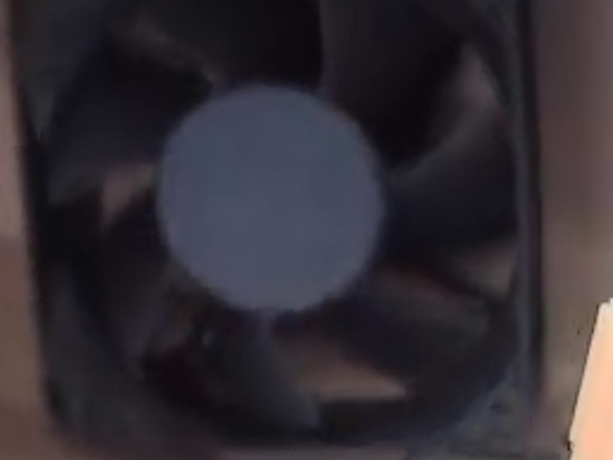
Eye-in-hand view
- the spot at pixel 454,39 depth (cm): 22
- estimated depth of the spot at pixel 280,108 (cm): 23
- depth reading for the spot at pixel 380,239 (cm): 23
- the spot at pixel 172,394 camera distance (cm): 26
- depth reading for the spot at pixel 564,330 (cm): 25
